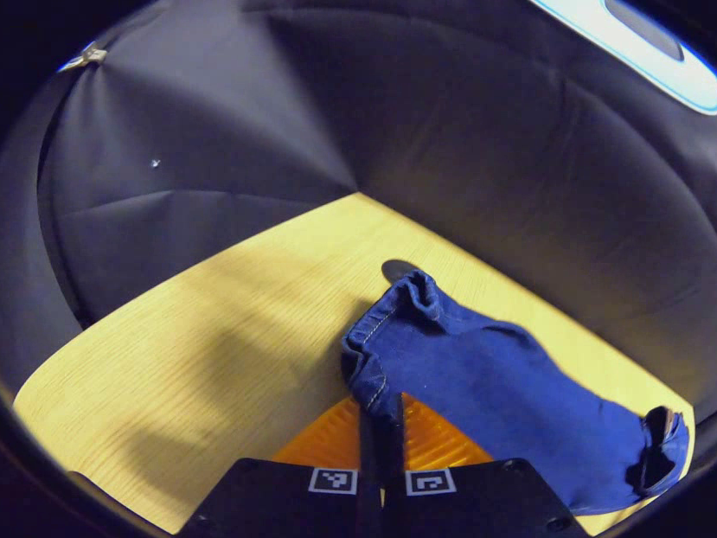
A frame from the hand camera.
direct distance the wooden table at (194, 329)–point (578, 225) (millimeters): 390
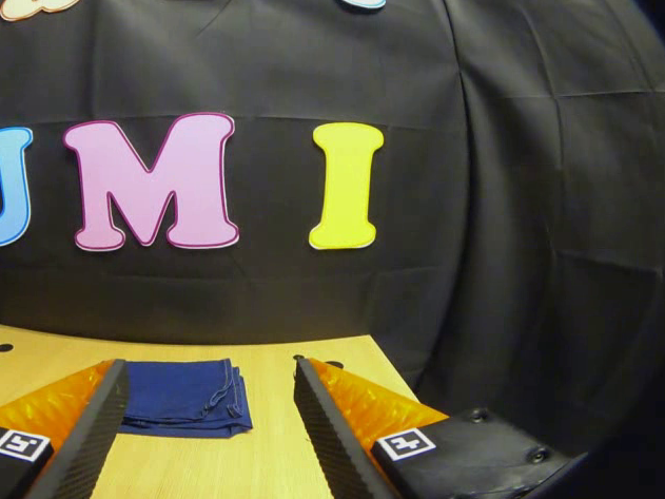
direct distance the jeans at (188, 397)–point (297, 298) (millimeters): 358
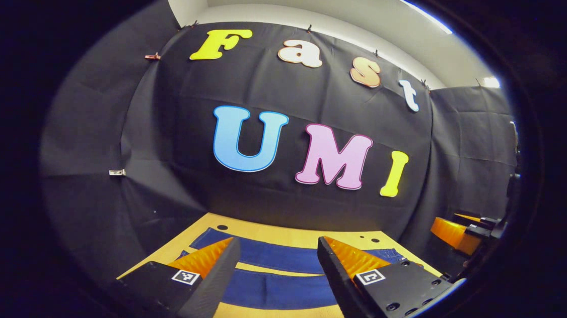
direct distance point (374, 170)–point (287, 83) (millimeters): 703
